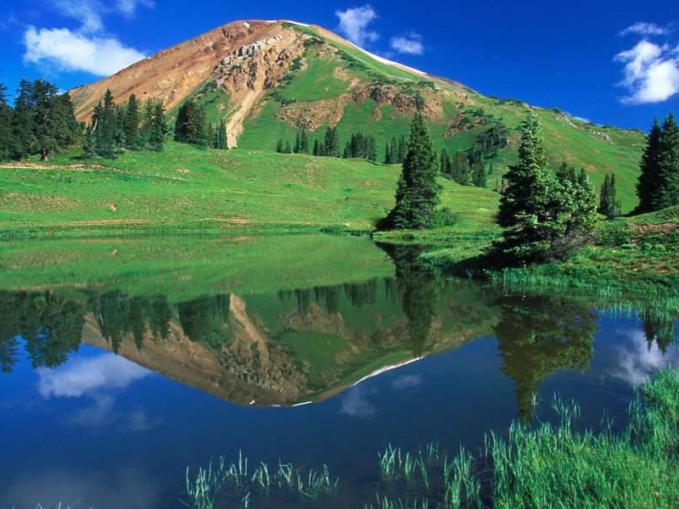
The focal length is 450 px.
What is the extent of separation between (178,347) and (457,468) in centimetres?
1009

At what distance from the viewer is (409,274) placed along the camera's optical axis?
93.9 ft

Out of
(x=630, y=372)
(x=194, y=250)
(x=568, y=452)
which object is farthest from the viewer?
(x=194, y=250)

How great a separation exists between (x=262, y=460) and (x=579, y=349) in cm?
979

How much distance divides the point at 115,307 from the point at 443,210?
54861 mm

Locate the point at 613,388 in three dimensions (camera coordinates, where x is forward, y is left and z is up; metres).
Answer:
(9.75, -6.25, -3.05)

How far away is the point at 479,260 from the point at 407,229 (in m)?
35.5

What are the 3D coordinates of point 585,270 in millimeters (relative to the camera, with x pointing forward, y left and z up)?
(23195, -13294, -851)

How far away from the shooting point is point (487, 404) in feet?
30.7

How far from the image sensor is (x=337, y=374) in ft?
38.5

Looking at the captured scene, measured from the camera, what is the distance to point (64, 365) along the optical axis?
1293 cm

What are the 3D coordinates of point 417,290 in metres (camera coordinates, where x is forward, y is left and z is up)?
(23.11, -4.10, -1.89)

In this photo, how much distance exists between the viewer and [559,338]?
13694 mm

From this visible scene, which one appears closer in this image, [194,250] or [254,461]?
[254,461]

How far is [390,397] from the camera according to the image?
1007 centimetres

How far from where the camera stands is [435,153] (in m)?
66.4

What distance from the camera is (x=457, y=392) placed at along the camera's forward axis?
1016cm

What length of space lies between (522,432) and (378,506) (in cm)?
313

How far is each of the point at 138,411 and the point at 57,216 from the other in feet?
223

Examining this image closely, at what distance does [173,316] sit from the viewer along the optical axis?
17756 millimetres

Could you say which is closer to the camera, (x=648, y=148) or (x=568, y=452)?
(x=568, y=452)

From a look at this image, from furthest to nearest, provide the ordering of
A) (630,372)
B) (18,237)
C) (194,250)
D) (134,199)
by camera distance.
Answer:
(134,199) → (18,237) → (194,250) → (630,372)

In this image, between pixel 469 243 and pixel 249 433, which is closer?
pixel 249 433
